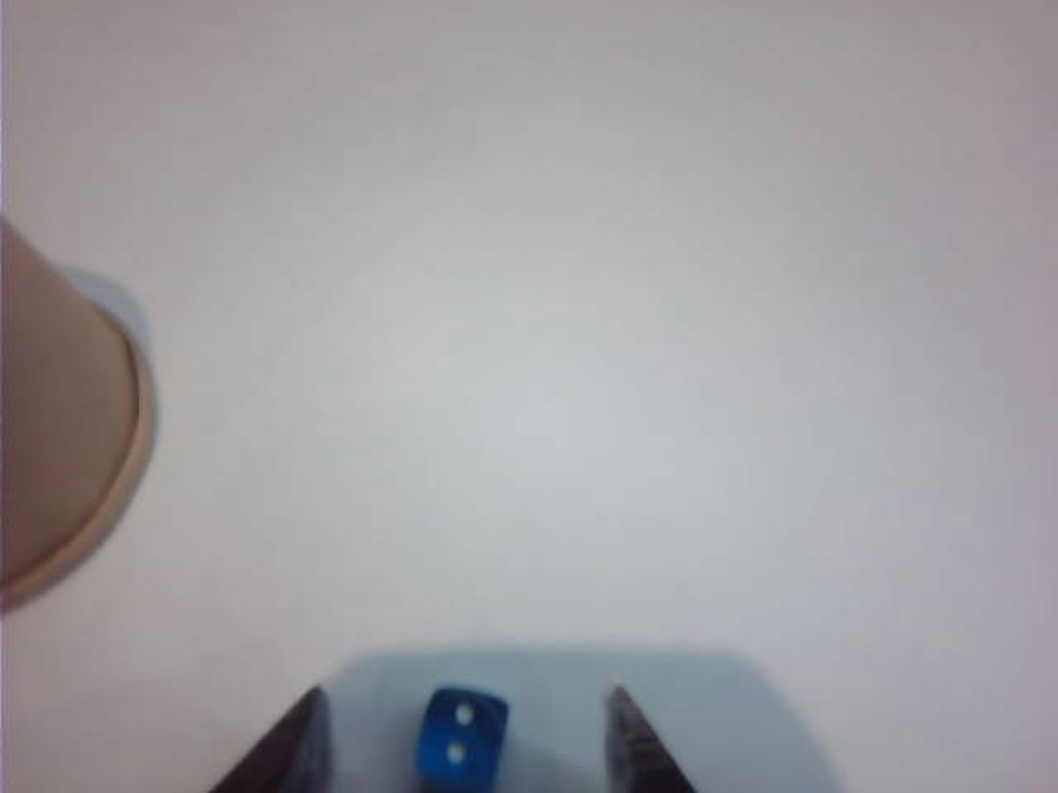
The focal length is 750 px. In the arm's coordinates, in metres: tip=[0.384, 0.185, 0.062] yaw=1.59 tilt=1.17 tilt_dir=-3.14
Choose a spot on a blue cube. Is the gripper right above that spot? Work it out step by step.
Blue cube: at (465, 722)
Spot straight below the gripper: (472, 707)
Error right in the image ≈ -0.001 m
Error up in the image ≈ -0.002 m
Image right, in the arm's axes = (cos(yaw), sin(yaw)) = (cos(1.59), sin(1.59)) = (-0.019, 1.000)
Image up, in the arm's axes = (-sin(yaw), cos(yaw)) = (-1.000, -0.019)
Move = error right × image right + error up × image up = -0.001 × (-0.019, 1.000) + (-0.002) × (-1.000, -0.019) = (0.002, -0.001) m
Goal = tip + move = (0.384, 0.185) + (0.002, -0.001) = (0.386, 0.184) m
Length of the move = √(0.002² + (-0.001)²) = 0.002 m
Lined up (within 0.02 m)? 0.002 < 0.02, so yes
